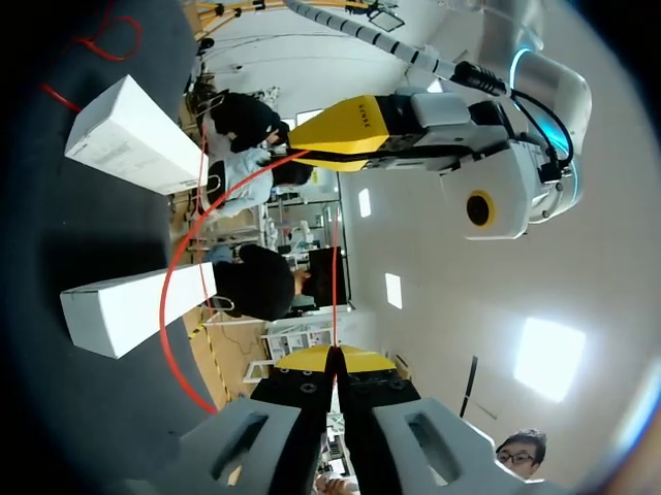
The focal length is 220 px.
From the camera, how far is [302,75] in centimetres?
217.5

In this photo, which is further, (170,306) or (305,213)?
(305,213)

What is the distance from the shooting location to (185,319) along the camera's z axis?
1433 millimetres

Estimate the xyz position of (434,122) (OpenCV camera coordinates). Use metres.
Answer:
(0.049, -0.065, 0.086)

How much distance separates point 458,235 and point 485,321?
0.92 m

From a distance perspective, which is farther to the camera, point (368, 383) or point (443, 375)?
point (443, 375)

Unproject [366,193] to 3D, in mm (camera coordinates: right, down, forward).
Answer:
(663, -1285, 4635)

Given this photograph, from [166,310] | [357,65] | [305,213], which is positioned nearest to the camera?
[166,310]

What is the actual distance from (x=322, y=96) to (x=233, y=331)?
368.7 centimetres

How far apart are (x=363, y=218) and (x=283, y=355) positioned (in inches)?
138.93

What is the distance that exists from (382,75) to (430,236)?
7.832 feet

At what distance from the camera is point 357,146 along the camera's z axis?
0.324ft

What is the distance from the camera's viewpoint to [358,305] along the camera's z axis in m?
5.40

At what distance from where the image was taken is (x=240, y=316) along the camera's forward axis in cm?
137.5

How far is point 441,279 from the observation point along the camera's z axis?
7.823ft

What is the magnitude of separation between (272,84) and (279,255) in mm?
2503

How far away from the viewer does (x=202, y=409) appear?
0.33 metres

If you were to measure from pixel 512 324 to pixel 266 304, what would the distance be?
6.388 feet

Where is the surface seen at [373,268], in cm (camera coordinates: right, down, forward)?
(82.0, 36.7, 472.0)

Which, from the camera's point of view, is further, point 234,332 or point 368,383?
point 234,332

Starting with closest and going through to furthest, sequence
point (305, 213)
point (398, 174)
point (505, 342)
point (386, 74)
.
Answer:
point (505, 342) < point (386, 74) < point (398, 174) < point (305, 213)

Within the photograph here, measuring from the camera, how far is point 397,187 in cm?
327.7

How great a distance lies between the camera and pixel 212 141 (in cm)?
136.9
